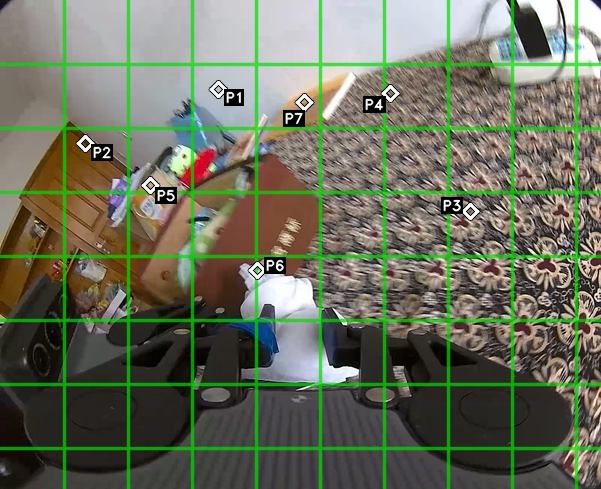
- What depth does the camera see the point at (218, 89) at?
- 858 millimeters.
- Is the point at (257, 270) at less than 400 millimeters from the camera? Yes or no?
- Yes.
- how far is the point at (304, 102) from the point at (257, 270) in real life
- 612 millimeters.
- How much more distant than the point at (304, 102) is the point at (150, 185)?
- 302 millimeters.
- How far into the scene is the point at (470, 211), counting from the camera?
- 225 millimeters.
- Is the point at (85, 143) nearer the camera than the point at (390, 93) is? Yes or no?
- No.
